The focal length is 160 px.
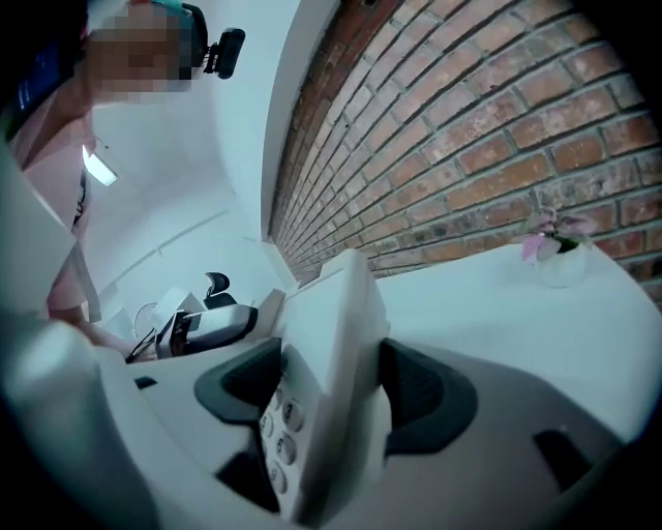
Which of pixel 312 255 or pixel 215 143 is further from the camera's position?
pixel 215 143

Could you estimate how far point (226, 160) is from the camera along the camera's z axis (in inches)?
60.91

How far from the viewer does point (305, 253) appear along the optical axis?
1234mm

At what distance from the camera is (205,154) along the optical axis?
1.763 m

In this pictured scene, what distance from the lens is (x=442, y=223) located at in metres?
0.324

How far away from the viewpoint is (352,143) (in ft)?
1.319

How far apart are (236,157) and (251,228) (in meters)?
1.155

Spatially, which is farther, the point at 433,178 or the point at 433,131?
the point at 433,178

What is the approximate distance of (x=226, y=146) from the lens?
120.8 centimetres

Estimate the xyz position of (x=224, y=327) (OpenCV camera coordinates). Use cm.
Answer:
(-8.4, 5.1, 10.6)

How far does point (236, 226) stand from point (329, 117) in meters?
2.115

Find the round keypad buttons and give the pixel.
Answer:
(288, 415)

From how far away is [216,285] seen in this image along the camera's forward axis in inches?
40.67

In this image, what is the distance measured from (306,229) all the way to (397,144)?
2.520 ft

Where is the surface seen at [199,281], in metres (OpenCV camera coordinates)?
(-1.767, 0.242, 1.741)

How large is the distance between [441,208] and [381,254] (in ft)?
0.908

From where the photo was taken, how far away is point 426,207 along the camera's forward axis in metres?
0.338

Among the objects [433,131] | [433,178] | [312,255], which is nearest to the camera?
[433,131]
